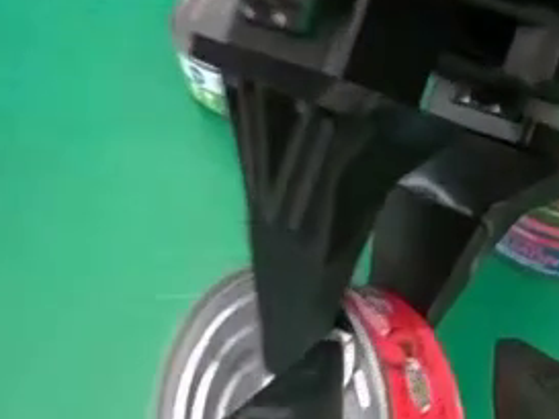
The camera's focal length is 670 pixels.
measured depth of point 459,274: 17 centimeters
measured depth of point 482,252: 17 centimeters
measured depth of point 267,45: 13 centimeters
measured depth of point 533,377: 9 centimeters
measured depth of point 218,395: 17 centimeters
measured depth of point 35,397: 24 centimeters
